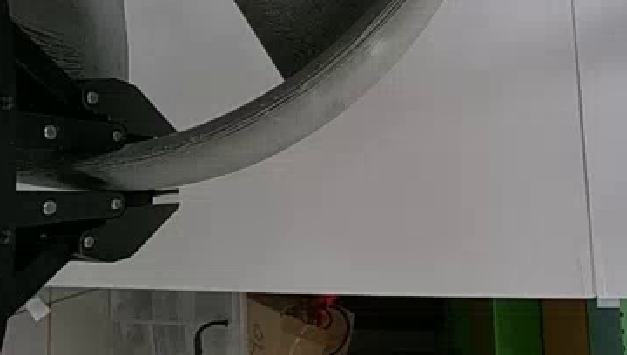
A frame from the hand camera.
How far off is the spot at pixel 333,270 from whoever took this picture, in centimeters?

41.7 cm

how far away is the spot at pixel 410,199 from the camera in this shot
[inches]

15.7 in

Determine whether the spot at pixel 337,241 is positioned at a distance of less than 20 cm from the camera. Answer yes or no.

no

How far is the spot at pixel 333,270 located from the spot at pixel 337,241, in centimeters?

3.3 cm

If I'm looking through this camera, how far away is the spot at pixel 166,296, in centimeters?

81.3 cm

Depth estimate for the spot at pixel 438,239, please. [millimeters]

391 mm

